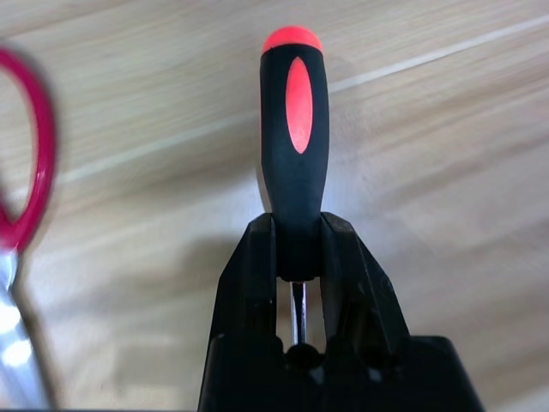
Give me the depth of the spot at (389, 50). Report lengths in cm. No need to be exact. Roughly 14 centimetres.
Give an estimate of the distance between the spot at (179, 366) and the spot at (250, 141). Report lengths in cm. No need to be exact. Roughly 9 centimetres.
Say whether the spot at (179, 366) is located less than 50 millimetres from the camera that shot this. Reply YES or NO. NO.
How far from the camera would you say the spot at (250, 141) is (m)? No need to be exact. Roughly 0.13 metres.
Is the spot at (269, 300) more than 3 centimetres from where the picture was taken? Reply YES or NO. YES.
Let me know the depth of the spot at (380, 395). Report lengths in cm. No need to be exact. Roughly 5 centimetres.
